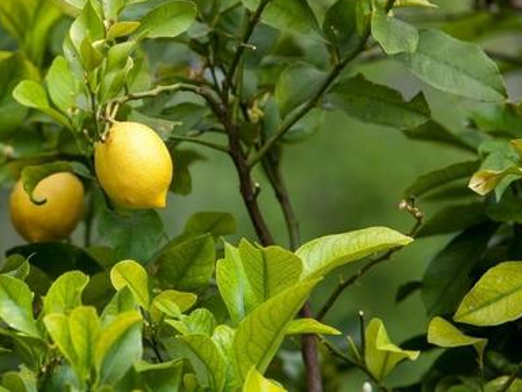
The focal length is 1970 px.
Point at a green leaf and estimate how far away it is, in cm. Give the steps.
Pixel: (454, 67)
Opposite edges: (401, 53), (506, 90)
Size in the image = √((506 − 401)² + (90 − 53)²) = 111 px
Actual size ≈ 10.5 cm
Distance from the camera = focal length × actual size ÷ size in the image = 1970 × 10.5 ÷ 111 = 186.4 cm
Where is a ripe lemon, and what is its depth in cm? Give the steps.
Pixel: (133, 166)
Opposite edges: (116, 121), (151, 207)
Size in the image = √((151 − 116)² + (207 − 121)²) = 93 px
Actual size ≈ 8.4 cm
Distance from the camera = focal length × actual size ÷ size in the image = 1970 × 8.4 ÷ 93 = 177.9 cm
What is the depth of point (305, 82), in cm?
198.0
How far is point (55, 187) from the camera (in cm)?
198.6
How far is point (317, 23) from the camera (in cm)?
191.7
